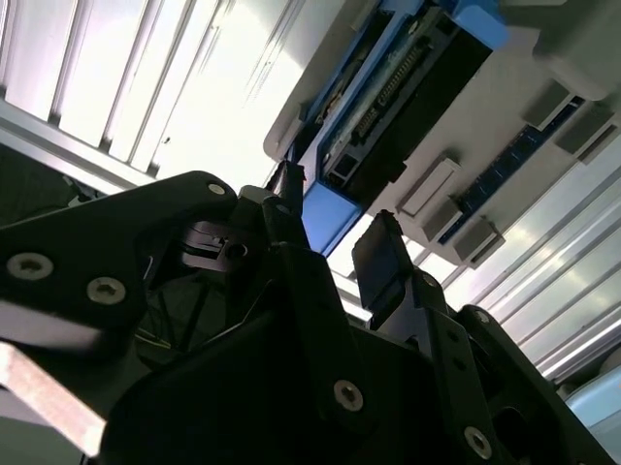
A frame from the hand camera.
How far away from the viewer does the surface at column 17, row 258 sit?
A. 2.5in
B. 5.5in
A
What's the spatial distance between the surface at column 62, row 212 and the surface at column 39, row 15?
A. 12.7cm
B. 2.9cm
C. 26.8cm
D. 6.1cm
C
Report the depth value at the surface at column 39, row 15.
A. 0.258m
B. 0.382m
A
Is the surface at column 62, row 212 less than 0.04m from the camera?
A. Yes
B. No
B
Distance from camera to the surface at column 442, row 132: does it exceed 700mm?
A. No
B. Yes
A
